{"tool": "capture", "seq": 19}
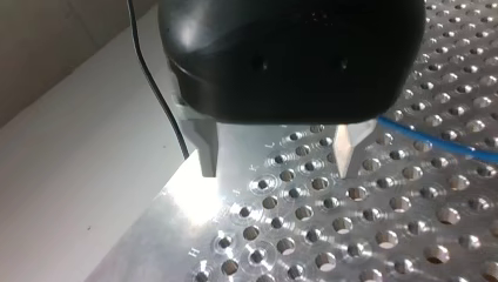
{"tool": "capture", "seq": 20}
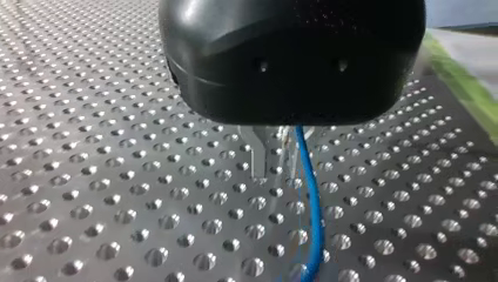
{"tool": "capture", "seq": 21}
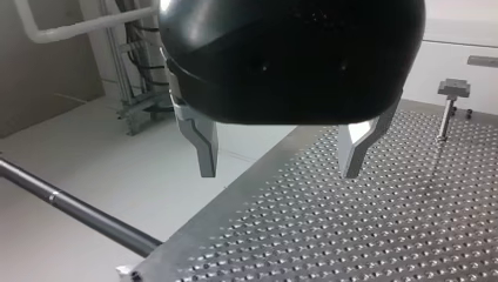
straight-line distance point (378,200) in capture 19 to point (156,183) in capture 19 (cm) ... 115.0
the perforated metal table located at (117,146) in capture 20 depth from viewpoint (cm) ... 21.1
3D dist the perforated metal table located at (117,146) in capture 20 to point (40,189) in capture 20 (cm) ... 4.9
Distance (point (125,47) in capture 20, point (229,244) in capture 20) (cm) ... 27.2
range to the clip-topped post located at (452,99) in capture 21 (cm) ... 59.6
